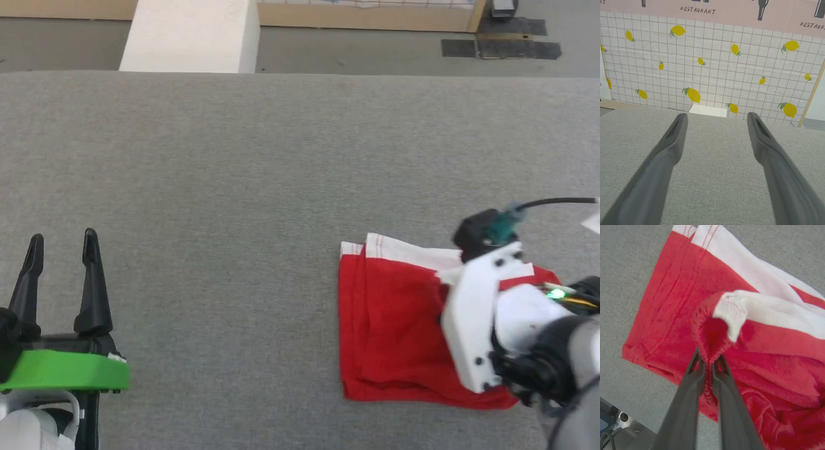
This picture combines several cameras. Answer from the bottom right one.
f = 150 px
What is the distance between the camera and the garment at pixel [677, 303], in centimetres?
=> 16.0 cm
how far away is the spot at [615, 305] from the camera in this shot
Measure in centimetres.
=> 17.3 cm
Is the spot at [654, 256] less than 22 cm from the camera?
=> Yes
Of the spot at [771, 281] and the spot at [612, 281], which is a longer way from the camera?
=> The spot at [612, 281]
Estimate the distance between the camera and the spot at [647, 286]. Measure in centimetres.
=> 16.3 cm
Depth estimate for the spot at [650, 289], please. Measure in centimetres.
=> 16.3 cm
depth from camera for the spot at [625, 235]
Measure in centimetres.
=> 16.3 cm
